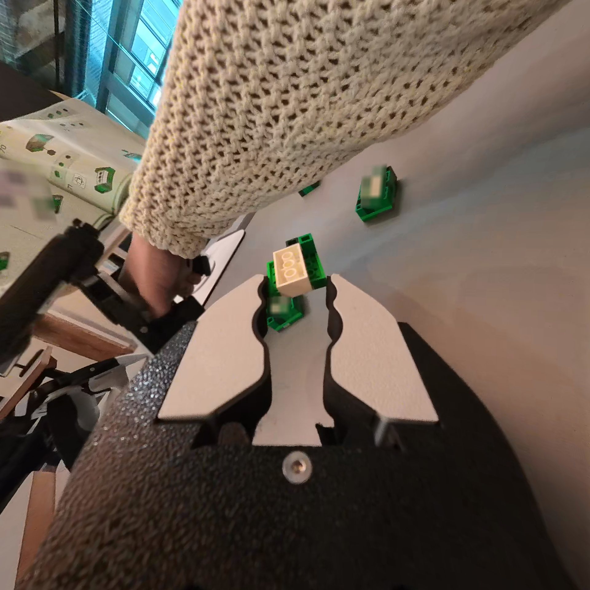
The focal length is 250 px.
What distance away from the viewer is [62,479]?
0.38 meters

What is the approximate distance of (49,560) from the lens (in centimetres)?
4.1

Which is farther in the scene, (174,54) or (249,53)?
(174,54)

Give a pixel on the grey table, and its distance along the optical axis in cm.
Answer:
(478, 287), 14.4 cm

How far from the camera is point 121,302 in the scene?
0.678ft

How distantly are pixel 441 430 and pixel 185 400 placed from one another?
0.07m

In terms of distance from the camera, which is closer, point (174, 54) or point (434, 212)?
point (174, 54)

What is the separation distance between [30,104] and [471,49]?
59.6 centimetres

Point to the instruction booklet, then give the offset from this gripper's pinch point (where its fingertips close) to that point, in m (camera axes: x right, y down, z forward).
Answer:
[64, 166], offset (-0.321, -0.170, 0.200)

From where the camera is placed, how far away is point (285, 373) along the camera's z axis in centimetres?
20.5

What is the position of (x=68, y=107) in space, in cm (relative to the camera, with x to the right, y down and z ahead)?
(-38.5, -31.9, 42.1)

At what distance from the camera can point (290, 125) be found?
0.14 meters

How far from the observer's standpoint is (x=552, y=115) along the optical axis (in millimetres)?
177

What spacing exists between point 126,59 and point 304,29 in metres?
6.67

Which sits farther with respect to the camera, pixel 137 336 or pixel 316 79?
pixel 137 336

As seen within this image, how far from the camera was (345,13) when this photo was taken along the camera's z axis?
0.335 feet

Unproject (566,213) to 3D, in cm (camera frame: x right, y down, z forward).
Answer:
(14.8, -4.5, 13.5)

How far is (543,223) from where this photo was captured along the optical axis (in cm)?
14.0

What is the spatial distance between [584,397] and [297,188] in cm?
18.8
